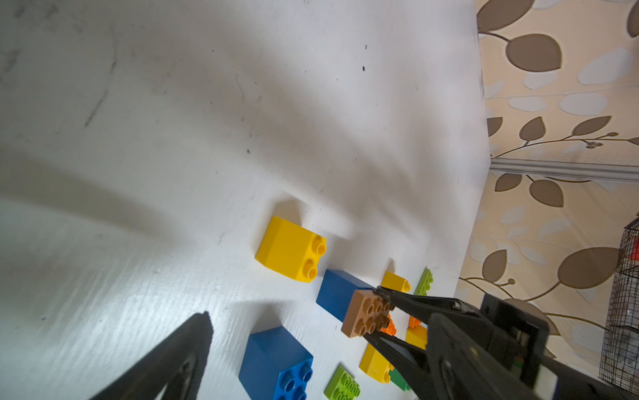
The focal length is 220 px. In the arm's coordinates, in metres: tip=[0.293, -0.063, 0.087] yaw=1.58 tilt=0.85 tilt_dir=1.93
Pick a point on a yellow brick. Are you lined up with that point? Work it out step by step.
Yellow brick: pixel (291, 250)
Where the gripper would land if lowered vertically: (235, 265)
Offset right in the picture ≈ 0.028 m
Offset up in the picture ≈ 0.008 m
Picture right, in the arm's axes = (cos(yaw), sin(yaw)) = (cos(1.58), sin(1.58)) = (-0.009, 1.000)
Picture up, in the arm's axes = (-sin(yaw), cos(yaw)) = (-1.000, -0.009)
Move = offset right · picture right + offset up · picture up = 0.028 · (-0.009, 1.000) + 0.008 · (-1.000, -0.009) = (-0.008, 0.028) m
New position = tip + move = (0.293, -0.063) + (-0.008, 0.028) = (0.285, -0.035) m
Distance to move = √((-0.008)² + 0.028²) = 0.029 m
Lined up (within 0.02 m)? 0.029 ≥ 0.02, so no
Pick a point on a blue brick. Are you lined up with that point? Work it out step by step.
Blue brick: pixel (276, 371)
Where the gripper would land if lowered vertically: (235, 265)
Offset right in the picture ≈ 0.006 m
Offset up in the picture ≈ -0.058 m
Picture right, in the arm's axes = (cos(yaw), sin(yaw)) = (cos(1.58), sin(1.58)) = (-0.009, 1.000)
Picture up, in the arm's axes = (-sin(yaw), cos(yaw)) = (-1.000, -0.009)
Move = offset right · picture right + offset up · picture up = 0.006 · (-0.009, 1.000) + (-0.058) · (-1.000, -0.009) = (0.058, 0.007) m
New position = tip + move = (0.293, -0.063) + (0.058, 0.007) = (0.351, -0.056) m
Distance to move = √(0.058² + 0.007²) = 0.058 m
Lined up (within 0.02 m)? 0.058 ≥ 0.02, so no
